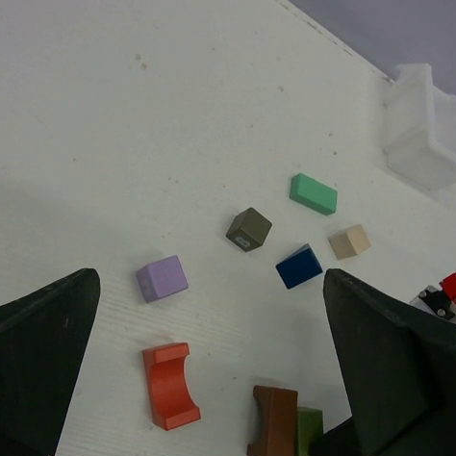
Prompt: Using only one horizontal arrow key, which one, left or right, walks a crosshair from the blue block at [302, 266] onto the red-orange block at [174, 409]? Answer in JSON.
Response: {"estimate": "left"}

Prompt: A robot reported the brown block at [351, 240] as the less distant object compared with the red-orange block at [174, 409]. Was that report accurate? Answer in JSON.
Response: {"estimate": "no"}

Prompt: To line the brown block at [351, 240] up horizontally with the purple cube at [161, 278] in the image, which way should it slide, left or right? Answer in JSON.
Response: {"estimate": "left"}

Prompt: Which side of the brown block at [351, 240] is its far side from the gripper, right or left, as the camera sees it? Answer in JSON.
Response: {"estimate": "right"}

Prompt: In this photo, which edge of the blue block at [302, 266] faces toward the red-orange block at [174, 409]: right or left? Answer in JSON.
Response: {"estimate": "left"}

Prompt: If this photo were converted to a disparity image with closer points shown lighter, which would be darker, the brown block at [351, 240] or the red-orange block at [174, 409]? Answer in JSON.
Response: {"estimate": "the brown block"}

